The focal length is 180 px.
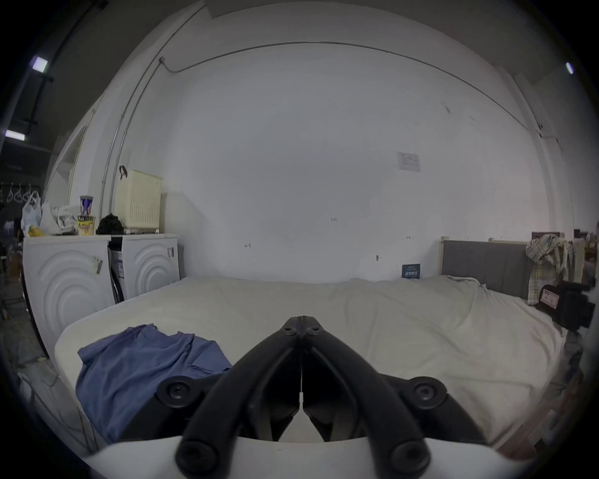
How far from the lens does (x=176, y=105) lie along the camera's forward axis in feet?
4.434

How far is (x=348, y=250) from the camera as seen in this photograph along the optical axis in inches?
49.71

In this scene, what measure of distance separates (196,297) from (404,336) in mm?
924

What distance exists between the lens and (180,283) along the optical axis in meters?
0.970

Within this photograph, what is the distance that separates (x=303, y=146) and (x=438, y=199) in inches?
48.19

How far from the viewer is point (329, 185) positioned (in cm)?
126.2

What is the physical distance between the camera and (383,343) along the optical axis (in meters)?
0.449

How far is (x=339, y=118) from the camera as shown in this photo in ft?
4.061

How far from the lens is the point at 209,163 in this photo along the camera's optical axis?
133.1 cm

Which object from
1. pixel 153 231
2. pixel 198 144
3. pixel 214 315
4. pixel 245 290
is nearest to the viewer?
pixel 214 315

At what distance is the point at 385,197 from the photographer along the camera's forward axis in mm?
1233

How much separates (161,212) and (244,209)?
3.020ft

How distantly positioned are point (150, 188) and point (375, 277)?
1935 millimetres

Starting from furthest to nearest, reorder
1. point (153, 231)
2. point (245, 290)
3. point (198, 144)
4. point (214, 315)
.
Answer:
point (198, 144)
point (153, 231)
point (245, 290)
point (214, 315)

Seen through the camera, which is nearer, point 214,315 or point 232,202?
point 214,315

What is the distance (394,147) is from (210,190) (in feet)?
5.167

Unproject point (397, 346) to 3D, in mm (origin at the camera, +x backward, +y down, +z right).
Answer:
(-419, 320, 294)

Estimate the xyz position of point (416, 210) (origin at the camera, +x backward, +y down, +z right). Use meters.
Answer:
(-1.215, -0.236, 0.926)

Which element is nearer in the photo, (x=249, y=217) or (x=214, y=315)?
(x=214, y=315)

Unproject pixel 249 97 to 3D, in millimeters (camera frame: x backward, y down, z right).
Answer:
(-1293, -1356, -477)

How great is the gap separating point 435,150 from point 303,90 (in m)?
1.325

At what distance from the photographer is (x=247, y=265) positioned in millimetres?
1318
